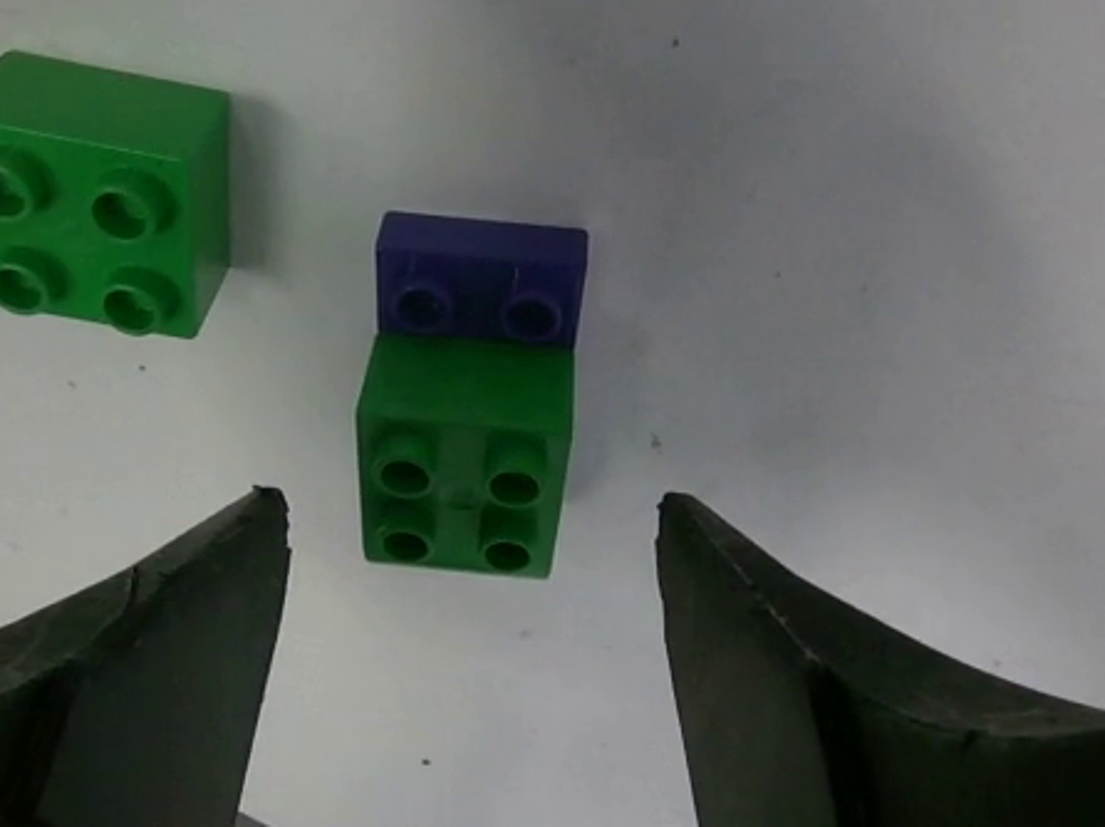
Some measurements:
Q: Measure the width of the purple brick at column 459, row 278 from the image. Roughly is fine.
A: 2 centimeters.
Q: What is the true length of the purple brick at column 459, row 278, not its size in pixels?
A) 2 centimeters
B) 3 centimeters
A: B)
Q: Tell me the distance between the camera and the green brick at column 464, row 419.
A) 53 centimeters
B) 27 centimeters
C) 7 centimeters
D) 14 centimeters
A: D)
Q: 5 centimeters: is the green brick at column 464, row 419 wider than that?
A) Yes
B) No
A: B)
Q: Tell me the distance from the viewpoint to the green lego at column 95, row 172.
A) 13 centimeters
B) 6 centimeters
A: A)
